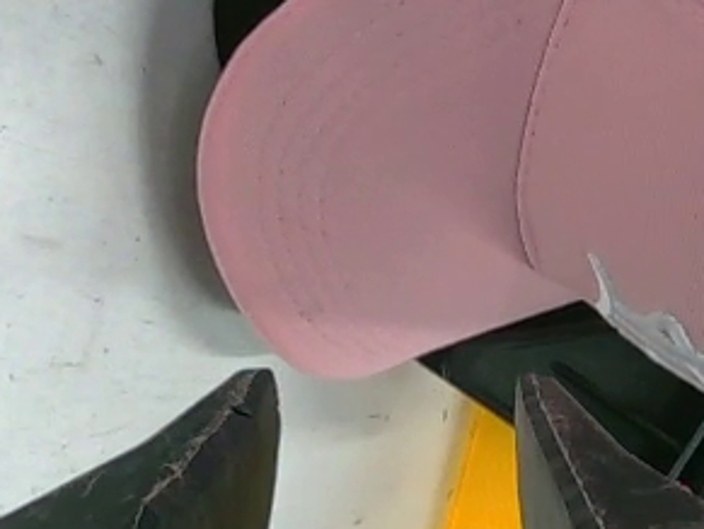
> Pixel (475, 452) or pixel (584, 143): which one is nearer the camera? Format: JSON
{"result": "pixel (584, 143)"}
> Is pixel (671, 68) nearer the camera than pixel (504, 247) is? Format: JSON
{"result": true}
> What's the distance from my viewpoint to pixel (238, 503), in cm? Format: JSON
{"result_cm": 12.7}
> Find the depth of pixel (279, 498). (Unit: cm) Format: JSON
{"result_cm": 35.4}
